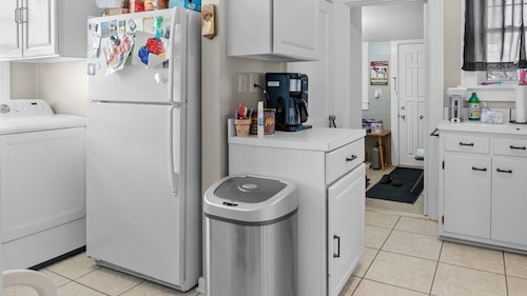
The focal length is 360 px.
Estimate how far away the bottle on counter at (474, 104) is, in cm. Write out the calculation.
Endpoints: (474, 91), (474, 120)
Real size ≈ 25.6 cm
Size in the image = 120 - 91 = 29 px
Distance from the camera = focal length * real size / size in the image = 360 * 25.6 / 29 = 317.8 cm
